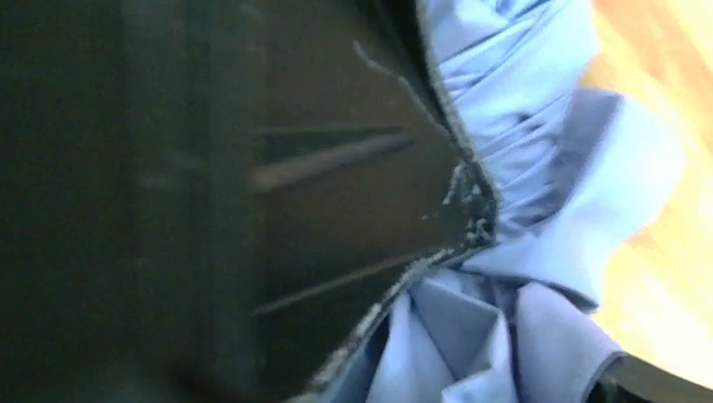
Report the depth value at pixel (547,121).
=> It's about 143 mm away.
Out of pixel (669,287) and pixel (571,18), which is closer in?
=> I'd say pixel (571,18).
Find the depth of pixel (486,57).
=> Approximately 134 mm.
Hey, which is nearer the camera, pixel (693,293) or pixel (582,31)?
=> Pixel (582,31) is closest.
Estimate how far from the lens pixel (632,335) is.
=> It's about 164 mm away.
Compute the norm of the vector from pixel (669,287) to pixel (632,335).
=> roughly 18 mm
